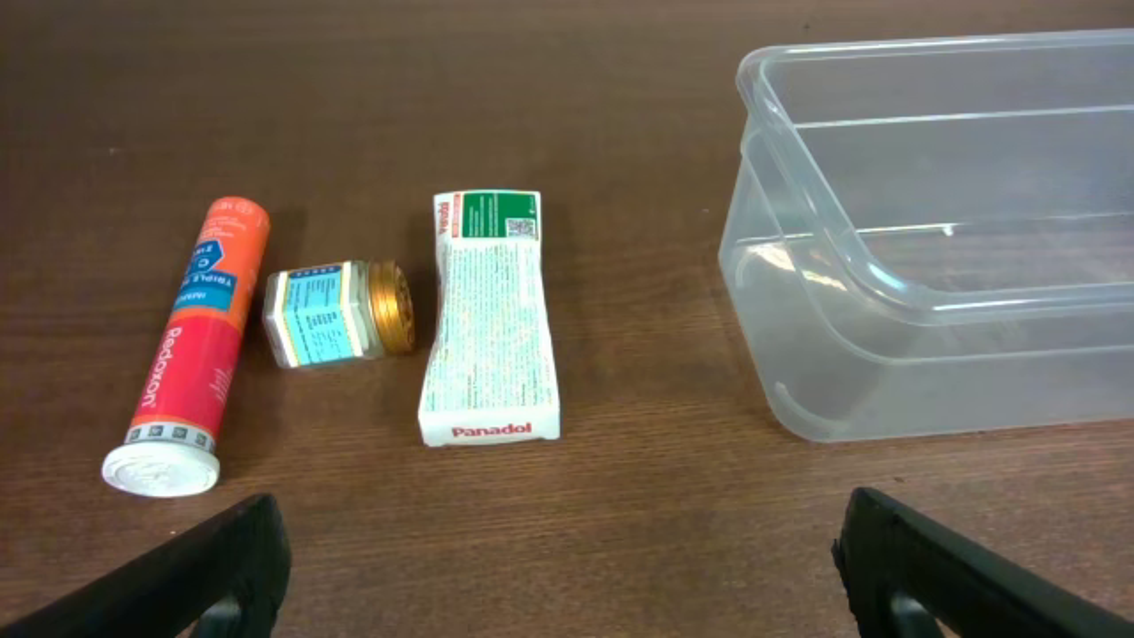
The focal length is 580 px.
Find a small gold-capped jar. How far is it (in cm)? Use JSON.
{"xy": [337, 314], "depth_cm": 22.0}
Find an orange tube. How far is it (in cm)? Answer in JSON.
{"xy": [186, 346], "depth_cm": 21.8}
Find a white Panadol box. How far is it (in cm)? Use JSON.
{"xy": [491, 316], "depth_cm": 22.9}
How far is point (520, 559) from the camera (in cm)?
20.1
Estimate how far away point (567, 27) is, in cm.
44.0
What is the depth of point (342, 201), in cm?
31.4
